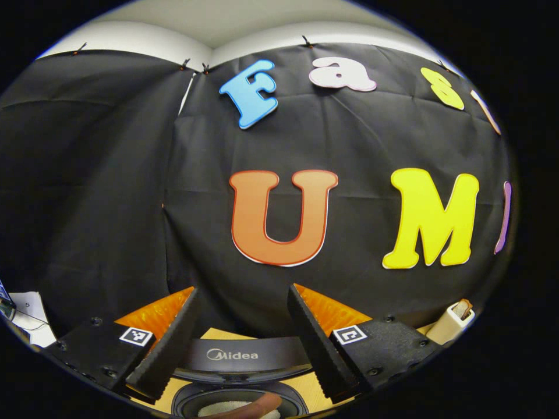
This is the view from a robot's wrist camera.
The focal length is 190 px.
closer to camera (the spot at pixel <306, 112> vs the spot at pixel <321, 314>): the spot at pixel <321, 314>
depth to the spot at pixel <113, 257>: 41 centimeters
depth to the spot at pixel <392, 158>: 39 centimeters
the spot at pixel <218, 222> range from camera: 53 centimeters
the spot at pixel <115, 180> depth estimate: 43 centimeters
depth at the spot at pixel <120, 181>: 44 centimeters
